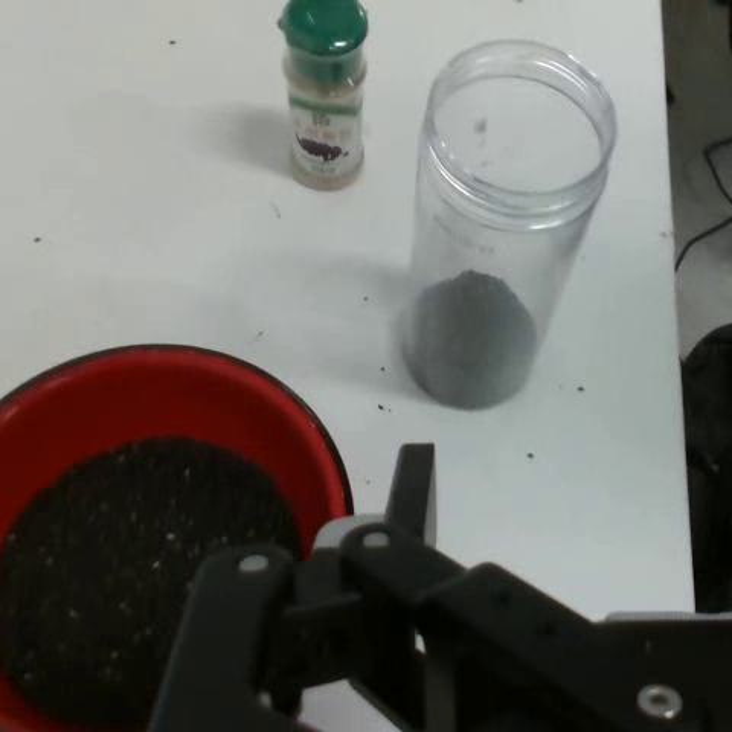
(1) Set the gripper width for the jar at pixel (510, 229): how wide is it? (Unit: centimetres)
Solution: About 6.0 cm.
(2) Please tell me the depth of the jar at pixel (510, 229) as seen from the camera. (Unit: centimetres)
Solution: Maybe 30.4 cm.
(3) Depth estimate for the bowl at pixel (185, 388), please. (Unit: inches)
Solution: It's 15.1 in away.
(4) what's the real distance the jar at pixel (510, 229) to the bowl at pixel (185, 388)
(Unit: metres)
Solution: roughly 0.163 m
